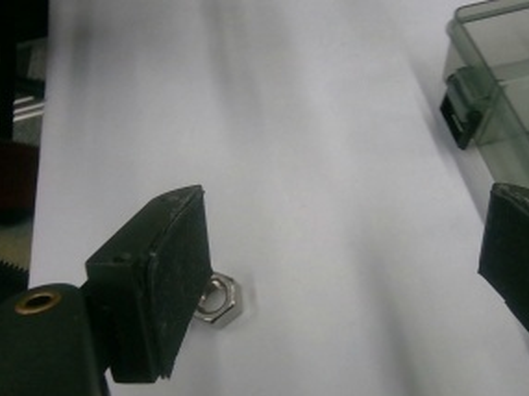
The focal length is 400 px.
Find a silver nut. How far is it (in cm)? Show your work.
Location: (219, 309)
Opposite edges: (212, 325), (231, 281)
Size in pixels = √((231 - 212)² + (325 - 281)²) = 48 px
Physical size ≈ 1.9 cm
Depth = focal length · physical size / size in pixels = 400 · 1.9 / 48 = 15.8 cm
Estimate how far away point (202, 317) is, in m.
0.164
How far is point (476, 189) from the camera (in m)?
0.190
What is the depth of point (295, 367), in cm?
16.2
